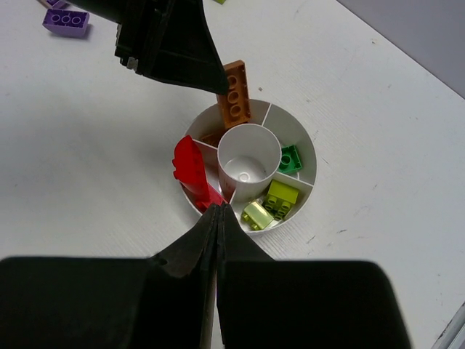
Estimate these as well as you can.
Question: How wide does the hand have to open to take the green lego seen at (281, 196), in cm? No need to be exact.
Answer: Roughly 3 centimeters.

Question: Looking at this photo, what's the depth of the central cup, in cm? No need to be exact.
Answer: Roughly 34 centimeters.

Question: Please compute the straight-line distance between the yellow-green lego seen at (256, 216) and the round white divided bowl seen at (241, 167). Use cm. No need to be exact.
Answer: Roughly 8 centimeters.

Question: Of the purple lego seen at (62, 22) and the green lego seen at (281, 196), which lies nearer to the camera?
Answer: The green lego.

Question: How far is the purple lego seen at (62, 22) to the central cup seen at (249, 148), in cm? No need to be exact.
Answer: Roughly 37 centimeters.

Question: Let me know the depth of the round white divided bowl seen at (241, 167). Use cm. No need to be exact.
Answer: Roughly 37 centimeters.

